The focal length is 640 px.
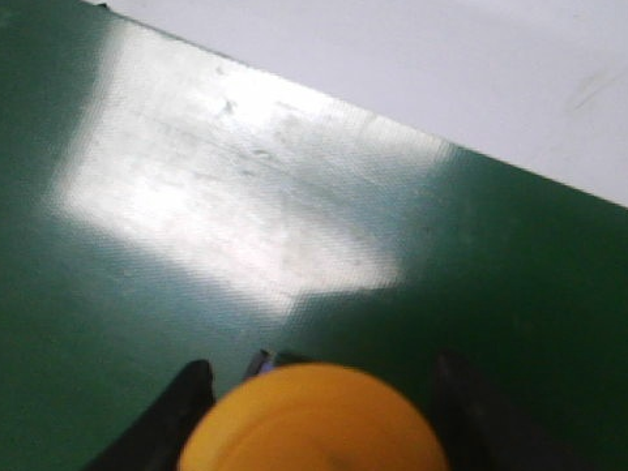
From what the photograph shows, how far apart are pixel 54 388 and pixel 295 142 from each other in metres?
0.087

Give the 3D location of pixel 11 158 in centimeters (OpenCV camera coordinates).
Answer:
(-8.0, -2.0, 17.2)

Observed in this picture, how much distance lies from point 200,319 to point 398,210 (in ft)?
0.188

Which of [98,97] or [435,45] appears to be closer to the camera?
[98,97]

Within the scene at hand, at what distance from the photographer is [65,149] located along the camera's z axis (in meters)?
0.171

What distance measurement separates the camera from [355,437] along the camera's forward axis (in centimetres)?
8.2

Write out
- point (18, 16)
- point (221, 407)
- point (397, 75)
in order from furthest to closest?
point (397, 75) → point (18, 16) → point (221, 407)

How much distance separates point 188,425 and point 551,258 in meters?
0.102

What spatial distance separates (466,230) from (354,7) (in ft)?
0.408

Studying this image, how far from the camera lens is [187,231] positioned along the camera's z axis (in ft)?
0.545

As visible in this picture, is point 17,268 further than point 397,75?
No

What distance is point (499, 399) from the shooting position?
0.309 ft

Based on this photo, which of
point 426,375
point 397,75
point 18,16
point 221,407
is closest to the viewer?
point 221,407

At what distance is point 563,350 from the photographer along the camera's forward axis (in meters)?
0.155

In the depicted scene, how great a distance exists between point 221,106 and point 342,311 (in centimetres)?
6.2

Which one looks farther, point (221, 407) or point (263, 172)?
point (263, 172)

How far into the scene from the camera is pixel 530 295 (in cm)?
15.8

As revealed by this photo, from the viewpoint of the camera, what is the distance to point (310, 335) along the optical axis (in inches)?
6.32

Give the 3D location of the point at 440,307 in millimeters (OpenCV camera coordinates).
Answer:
(31, 18, 159)

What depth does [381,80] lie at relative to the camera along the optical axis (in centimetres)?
24.2

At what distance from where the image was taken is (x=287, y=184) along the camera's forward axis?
6.51 inches

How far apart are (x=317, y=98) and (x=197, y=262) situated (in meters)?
0.053

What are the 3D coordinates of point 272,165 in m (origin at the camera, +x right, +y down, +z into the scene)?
(-0.011, -0.018, 0.166)
